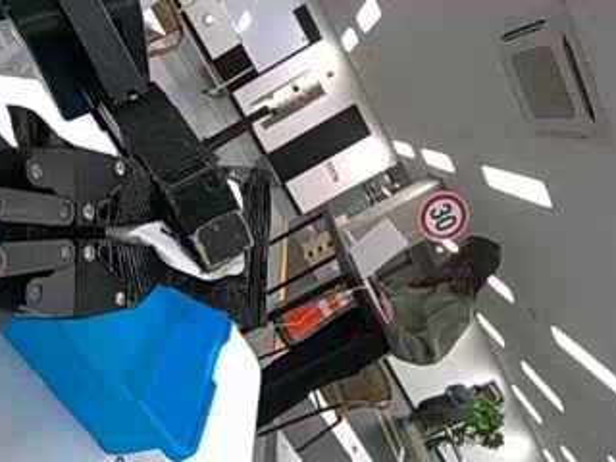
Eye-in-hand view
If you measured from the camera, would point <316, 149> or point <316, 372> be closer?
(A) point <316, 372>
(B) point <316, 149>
(A) point <316, 372>
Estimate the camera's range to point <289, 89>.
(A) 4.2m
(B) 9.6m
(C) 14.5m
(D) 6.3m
(D) 6.3m
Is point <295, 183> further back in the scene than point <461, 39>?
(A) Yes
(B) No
(A) Yes
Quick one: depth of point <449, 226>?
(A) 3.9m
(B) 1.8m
(A) 3.9m
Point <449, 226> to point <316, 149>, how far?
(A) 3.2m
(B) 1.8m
(A) 3.2m
